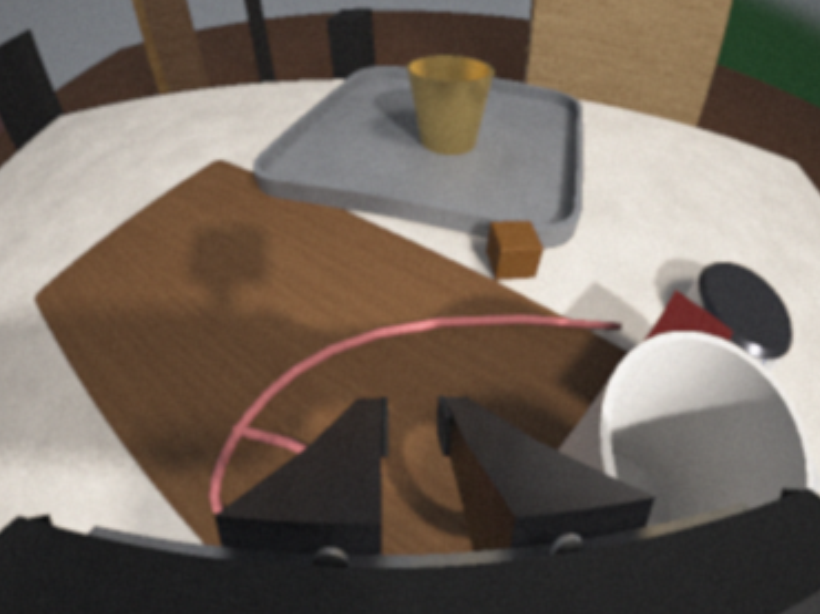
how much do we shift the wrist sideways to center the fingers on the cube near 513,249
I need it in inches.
2.9 inches to the right
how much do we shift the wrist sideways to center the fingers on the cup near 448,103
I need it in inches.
1.8 inches to the right
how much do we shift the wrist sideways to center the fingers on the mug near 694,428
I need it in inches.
4.9 inches to the right
